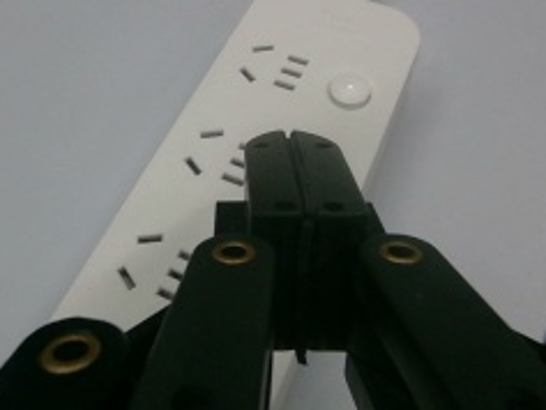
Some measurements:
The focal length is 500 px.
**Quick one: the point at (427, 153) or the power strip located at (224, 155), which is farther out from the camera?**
the point at (427, 153)

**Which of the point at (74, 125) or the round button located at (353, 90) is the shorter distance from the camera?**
the round button located at (353, 90)

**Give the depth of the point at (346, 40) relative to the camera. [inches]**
7.6 in

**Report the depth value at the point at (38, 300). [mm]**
177 mm

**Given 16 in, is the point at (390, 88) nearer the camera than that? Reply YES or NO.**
YES

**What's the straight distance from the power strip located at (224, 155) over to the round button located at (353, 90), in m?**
0.052 m

